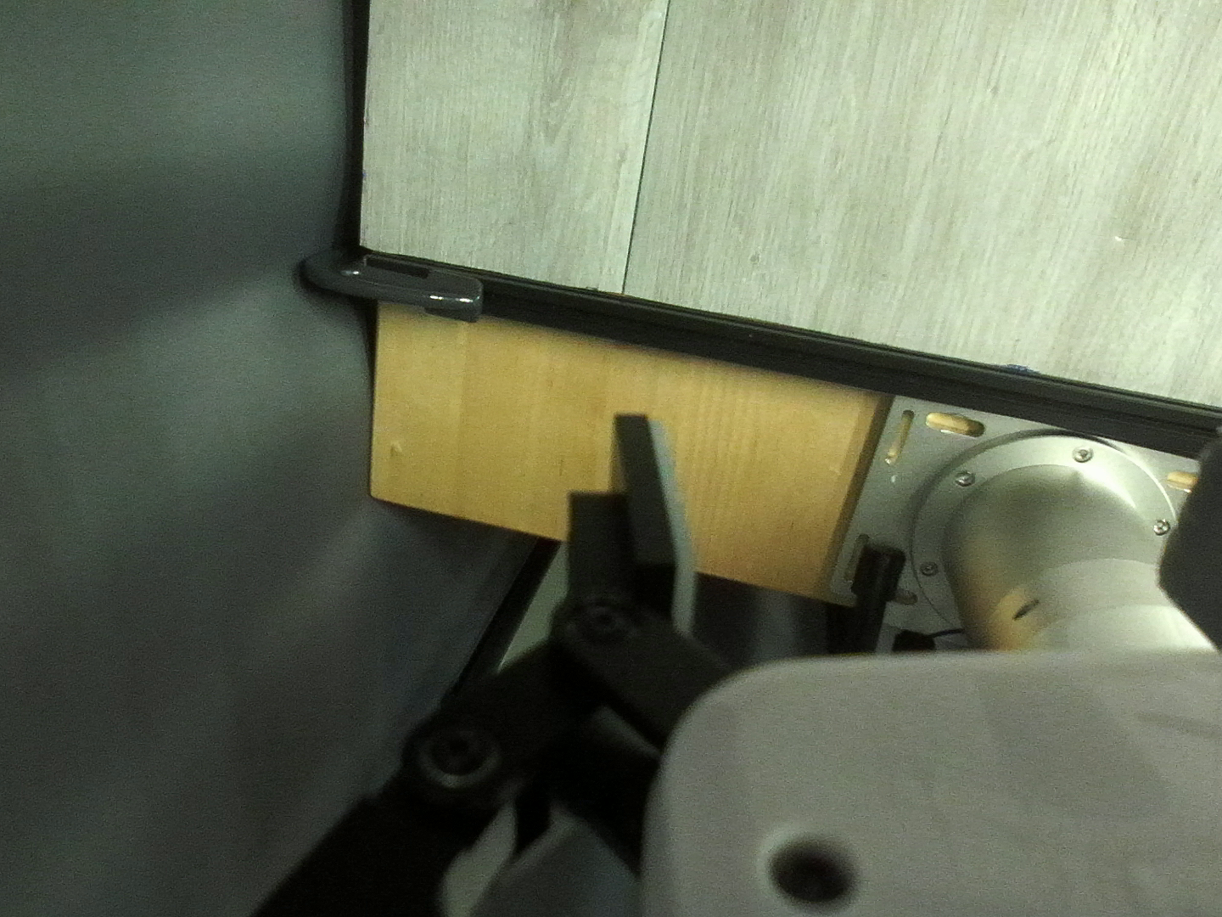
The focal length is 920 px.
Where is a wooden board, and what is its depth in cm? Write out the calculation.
Location: (501, 393)
Endpoints: (375, 393), (853, 497)
Size in the image = √((853 − 375)² + (497 − 393)²) = 489 px
True size ≈ 28.9 cm
Distance from the camera = focal length × true size ÷ size in the image = 920 × 28.9 ÷ 489 = 54.4 cm
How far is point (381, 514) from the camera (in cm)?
60.7
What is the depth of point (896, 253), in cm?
46.2
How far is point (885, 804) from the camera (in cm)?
7.0
